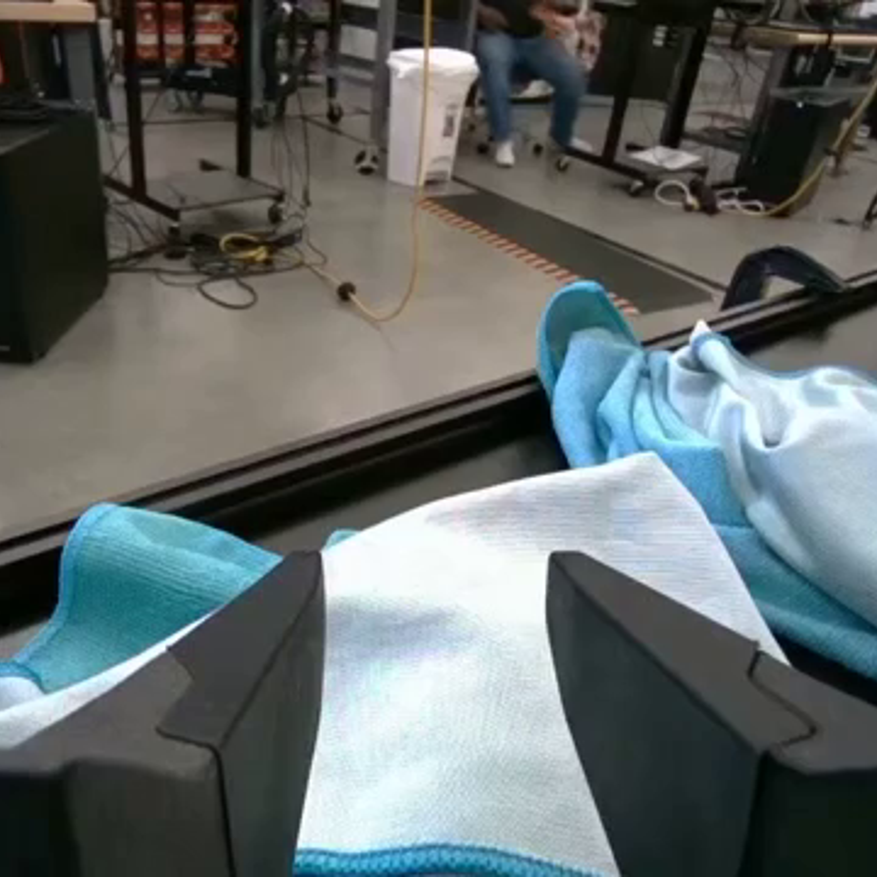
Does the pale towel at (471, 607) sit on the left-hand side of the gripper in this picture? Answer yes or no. no
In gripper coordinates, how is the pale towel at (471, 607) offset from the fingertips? right by 1.7 cm / down by 5.7 cm / forward by 8.7 cm
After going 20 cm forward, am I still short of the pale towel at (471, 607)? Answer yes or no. no
